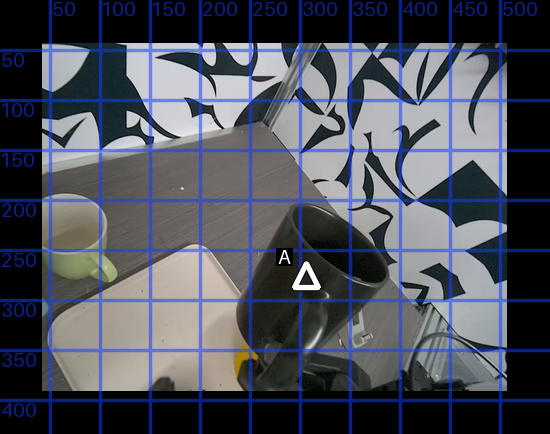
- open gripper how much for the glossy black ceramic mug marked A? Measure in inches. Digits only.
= 3
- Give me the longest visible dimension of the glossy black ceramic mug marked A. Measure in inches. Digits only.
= 5
